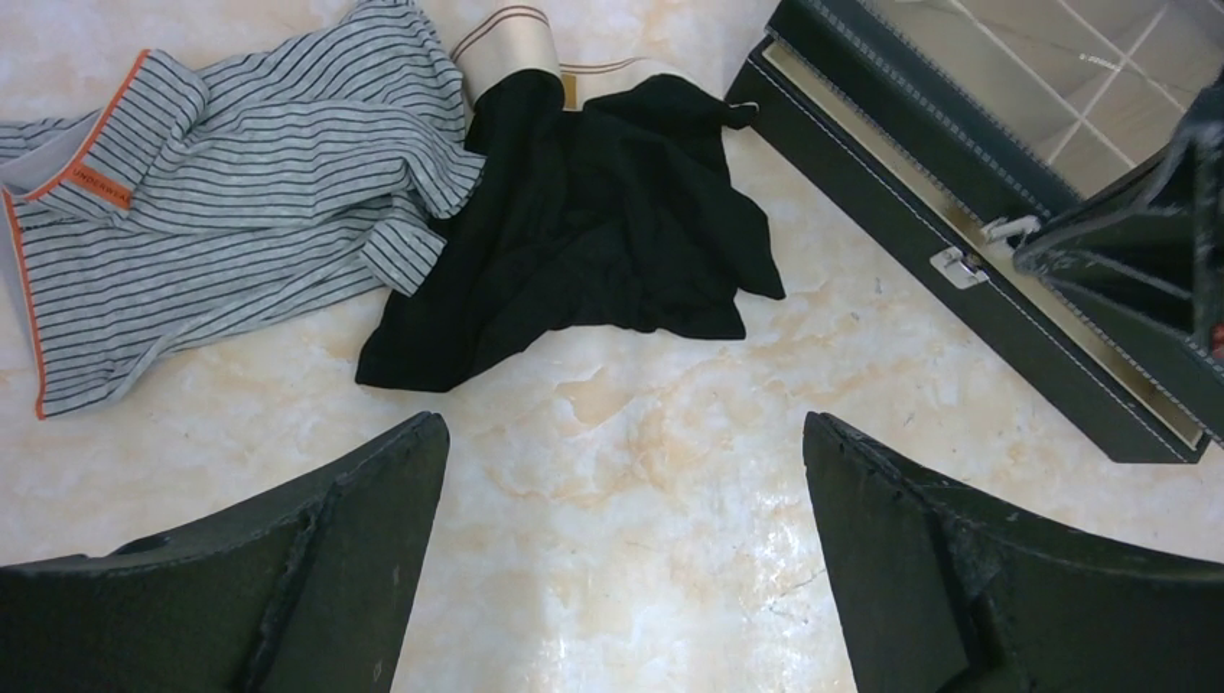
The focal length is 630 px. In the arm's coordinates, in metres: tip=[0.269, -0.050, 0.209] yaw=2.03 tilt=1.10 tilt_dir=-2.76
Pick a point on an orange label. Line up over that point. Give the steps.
Orange label: at (91, 179)
Where the gripper would land: (565, 462)
Offset right in the image ≈ -0.232 m
Offset up in the image ≈ 0.127 m
Image right, in the arm's axes = (cos(yaw), sin(yaw)) = (cos(2.03), sin(2.03)) = (-0.443, 0.896)
Image up, in the arm's axes = (-sin(yaw), cos(yaw)) = (-0.896, -0.443)
Move = offset right * image right + offset up * image up = -0.232 * (-0.443, 0.896) + 0.127 * (-0.896, -0.443) = (-0.011, -0.264) m
Target = tip + move = (0.269, -0.050) + (-0.011, -0.264) = (0.258, -0.314) m
Length of the move = sqrt((-0.011)^2 + (-0.264)^2) = 0.264 m
Already lined up (within 0.02 m)? 0.264 >= 0.02, so no
